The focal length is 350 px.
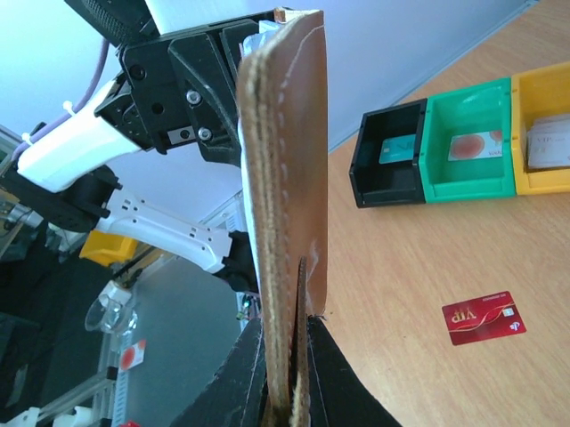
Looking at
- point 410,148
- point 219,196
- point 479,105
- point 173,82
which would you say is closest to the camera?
point 173,82

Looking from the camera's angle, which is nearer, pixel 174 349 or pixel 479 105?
pixel 479 105

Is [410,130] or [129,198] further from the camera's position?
[410,130]

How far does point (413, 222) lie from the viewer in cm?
57.5

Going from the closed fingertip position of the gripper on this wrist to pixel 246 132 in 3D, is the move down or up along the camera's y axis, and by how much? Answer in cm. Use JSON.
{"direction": "up", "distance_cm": 4.7}

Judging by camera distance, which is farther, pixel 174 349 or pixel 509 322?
pixel 174 349

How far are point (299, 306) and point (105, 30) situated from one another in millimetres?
259

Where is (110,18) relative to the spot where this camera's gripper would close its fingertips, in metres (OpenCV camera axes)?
(-0.118, -0.166, 0.141)

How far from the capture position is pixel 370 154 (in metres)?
0.651

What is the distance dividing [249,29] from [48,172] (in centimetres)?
34.1

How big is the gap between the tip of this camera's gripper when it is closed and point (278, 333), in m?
0.030

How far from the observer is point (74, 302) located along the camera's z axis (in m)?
3.116

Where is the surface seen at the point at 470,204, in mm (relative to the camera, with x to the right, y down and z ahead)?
(288, -10, 533)

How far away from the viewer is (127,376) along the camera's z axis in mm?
798

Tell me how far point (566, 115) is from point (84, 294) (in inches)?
136.64

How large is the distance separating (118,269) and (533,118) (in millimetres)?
1126

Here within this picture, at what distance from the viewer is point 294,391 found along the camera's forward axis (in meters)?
0.071

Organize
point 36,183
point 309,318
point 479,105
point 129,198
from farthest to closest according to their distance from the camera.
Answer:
point 479,105, point 129,198, point 36,183, point 309,318

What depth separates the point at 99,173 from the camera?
0.472 meters

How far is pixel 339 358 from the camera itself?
0.068m

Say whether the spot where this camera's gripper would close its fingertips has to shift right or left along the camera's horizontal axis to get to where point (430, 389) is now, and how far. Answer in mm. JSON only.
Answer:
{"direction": "right", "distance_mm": 187}

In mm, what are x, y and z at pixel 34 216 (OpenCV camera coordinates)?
(-629, 15, 879)

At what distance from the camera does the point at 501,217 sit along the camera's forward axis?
0.495 metres

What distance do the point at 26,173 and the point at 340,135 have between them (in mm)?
653

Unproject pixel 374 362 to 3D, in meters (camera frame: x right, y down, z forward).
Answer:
(0.131, 0.216, 0.496)

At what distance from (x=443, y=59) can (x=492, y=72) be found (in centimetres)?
17.1

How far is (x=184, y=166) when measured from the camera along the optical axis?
2.729 ft
